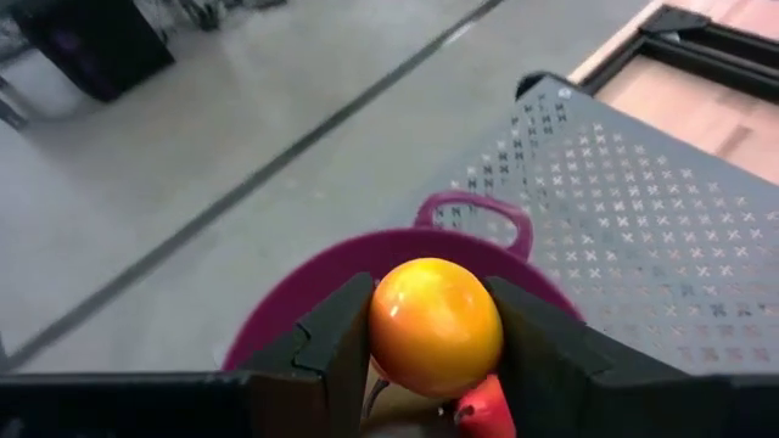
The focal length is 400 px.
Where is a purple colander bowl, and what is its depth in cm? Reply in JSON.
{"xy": [274, 319], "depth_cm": 17.4}
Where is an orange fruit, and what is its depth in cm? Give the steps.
Position in the image: (435, 327)
Opposite edges: (436, 258), (436, 397)
Size in the image = 397 - 258 = 139 px
True size ≈ 2.8 cm
Distance = focal length · true size / size in the image = 400 · 2.8 / 139 = 8.1 cm
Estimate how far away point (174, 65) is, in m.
2.331
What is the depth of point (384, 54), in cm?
200.8
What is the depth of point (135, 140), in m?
2.034
